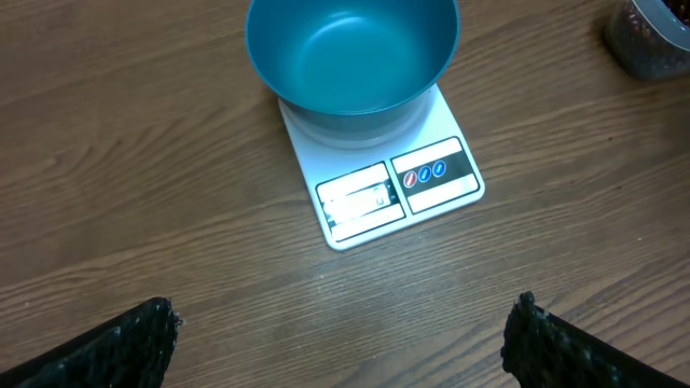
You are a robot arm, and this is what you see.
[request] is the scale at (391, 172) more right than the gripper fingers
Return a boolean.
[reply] true
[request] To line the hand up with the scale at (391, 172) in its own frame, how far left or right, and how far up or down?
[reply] 4.2 cm to the right, 5.0 cm down
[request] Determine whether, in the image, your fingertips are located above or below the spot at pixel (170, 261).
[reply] below
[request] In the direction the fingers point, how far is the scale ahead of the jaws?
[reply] 22.4 cm
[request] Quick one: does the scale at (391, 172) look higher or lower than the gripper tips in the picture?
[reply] higher
